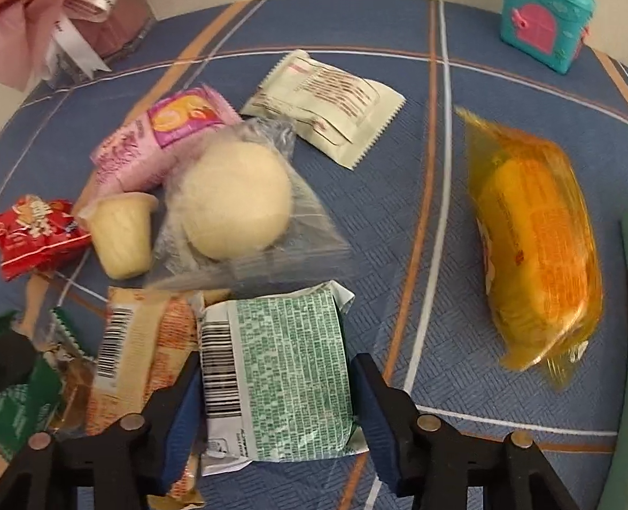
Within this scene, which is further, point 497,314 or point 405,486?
point 497,314

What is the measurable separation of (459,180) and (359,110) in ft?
0.221

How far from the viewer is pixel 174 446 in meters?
0.068

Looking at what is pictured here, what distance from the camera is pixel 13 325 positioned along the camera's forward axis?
0.309 feet

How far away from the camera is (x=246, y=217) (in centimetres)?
12.4

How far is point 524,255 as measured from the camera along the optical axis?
0.101m

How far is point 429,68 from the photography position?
20.0cm

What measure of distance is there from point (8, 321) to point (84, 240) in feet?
0.278

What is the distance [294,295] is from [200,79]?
0.223 metres

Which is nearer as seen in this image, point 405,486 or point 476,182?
point 405,486

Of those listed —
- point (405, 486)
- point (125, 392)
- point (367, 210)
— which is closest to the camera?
point (405, 486)

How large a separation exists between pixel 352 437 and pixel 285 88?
18.8 cm

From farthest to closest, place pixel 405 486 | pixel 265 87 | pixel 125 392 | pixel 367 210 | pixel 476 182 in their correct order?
1. pixel 265 87
2. pixel 367 210
3. pixel 476 182
4. pixel 125 392
5. pixel 405 486

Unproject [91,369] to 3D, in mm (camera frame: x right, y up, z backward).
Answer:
(-115, -59, -135)

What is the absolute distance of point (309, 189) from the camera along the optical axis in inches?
5.21

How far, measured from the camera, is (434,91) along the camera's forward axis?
0.188 meters

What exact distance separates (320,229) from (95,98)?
0.329m

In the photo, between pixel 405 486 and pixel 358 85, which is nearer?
pixel 405 486

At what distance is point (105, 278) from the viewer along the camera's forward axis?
0.543ft

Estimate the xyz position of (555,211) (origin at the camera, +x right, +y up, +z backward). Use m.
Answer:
(0.090, 0.017, -0.096)

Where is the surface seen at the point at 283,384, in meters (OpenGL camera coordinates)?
(-0.010, -0.042, -0.101)

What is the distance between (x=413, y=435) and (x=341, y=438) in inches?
1.29

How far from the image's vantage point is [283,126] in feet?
0.554
